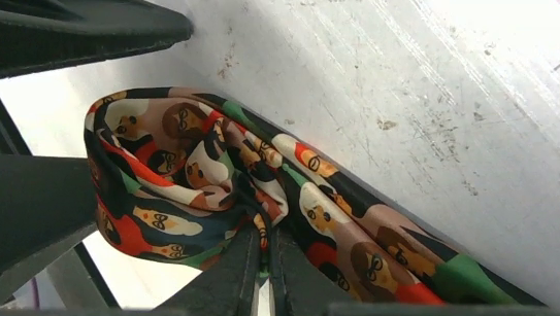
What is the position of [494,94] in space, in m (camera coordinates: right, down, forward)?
(0.043, -0.013, 0.091)

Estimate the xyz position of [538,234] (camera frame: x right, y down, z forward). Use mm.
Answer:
(54, 16, 93)

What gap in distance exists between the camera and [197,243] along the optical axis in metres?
0.14

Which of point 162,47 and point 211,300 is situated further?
point 162,47

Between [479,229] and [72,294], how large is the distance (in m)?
0.42

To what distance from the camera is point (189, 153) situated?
153 mm

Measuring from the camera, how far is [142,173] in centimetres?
13.0

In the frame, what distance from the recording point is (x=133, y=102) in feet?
0.48

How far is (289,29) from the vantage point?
0.407 ft

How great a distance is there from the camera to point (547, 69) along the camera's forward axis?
8.3 centimetres

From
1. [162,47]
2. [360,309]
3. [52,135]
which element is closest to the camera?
[360,309]

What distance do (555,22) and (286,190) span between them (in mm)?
80

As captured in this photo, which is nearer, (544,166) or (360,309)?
(360,309)

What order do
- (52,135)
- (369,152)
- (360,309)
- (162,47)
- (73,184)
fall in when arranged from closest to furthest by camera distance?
(360,309), (369,152), (162,47), (73,184), (52,135)

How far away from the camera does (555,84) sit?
0.272ft

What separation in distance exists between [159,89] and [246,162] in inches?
1.60

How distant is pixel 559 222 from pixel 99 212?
13.0 centimetres

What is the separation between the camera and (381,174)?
11.8 cm

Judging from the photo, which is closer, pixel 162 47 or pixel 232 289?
pixel 232 289

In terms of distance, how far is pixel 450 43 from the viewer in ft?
0.31

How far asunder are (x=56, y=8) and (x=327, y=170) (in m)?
0.09

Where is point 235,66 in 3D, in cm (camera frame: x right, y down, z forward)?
(-1.4, -2.9, 14.5)
